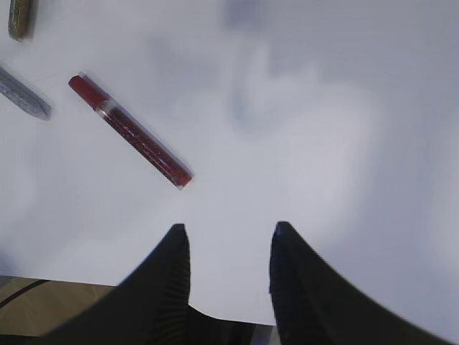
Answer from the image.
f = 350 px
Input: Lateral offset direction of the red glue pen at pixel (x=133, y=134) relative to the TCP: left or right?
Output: Left.
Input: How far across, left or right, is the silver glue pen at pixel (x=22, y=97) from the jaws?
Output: 18.1 centimeters left.
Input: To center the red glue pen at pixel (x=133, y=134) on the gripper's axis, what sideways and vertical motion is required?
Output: 7.5 centimeters left and 2.9 centimeters down.
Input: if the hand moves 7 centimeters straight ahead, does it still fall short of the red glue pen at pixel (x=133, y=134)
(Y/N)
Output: Y.
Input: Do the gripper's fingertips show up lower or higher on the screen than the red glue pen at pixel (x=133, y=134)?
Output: Lower.
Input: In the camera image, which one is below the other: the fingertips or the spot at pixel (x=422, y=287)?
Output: The spot at pixel (x=422, y=287).
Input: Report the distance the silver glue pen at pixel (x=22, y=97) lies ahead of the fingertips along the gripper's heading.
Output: Approx. 22.0 centimeters.
